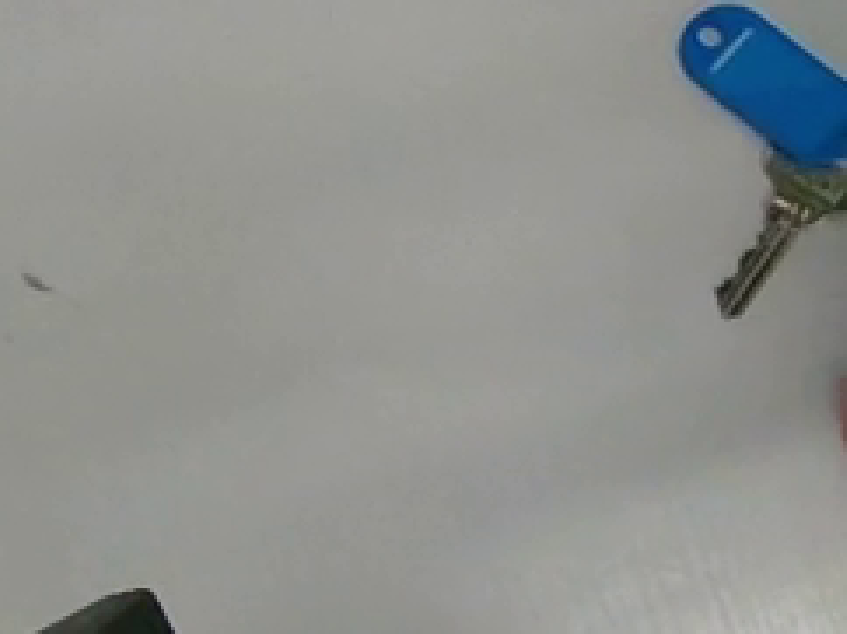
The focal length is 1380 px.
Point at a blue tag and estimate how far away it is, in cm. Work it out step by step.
Pixel: (750, 64)
Endpoints: (747, 121), (804, 45)
Size in pixels = sqrt((804 - 747)^2 + (121 - 45)^2) = 95 px
True size: about 2.3 cm
Depth = focal length * true size / size in pixels = 1380 * 2.3 / 95 = 33.4 cm
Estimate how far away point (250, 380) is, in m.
0.301
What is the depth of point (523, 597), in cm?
29.3
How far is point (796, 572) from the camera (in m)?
0.295
